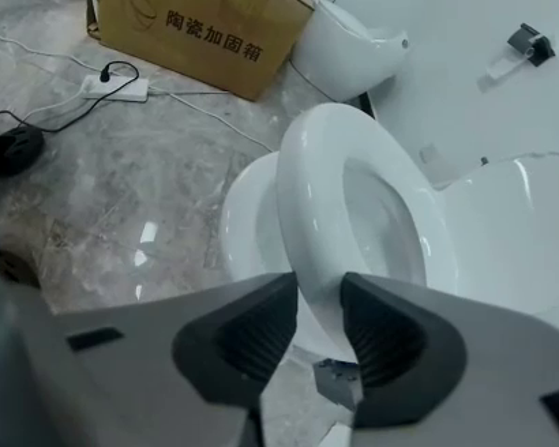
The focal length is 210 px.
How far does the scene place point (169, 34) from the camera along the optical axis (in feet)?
1.666

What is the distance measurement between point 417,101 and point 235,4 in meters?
1.074

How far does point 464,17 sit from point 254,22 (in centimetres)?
131.3

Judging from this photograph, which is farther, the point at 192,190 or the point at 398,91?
the point at 398,91

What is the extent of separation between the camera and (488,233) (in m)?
0.329

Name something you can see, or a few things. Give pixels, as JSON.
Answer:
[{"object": "bowl", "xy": [242, 226]}, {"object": "lid", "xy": [551, 221]}]

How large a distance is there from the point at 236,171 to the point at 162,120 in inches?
12.20

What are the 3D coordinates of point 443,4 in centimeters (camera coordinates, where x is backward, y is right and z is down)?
(-60.7, 110.3, -146.6)

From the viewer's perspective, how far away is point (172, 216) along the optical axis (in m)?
0.572

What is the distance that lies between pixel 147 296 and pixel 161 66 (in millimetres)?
806

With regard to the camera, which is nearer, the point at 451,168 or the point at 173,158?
the point at 173,158

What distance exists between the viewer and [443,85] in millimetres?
712

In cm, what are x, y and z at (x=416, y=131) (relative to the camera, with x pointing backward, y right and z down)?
(-88.2, 74.5, -47.8)

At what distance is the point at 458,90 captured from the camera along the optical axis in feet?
2.085

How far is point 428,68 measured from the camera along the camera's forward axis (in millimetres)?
794

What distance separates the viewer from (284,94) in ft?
3.073

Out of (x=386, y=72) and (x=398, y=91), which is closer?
(x=386, y=72)

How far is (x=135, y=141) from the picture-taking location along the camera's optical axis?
55.6 centimetres
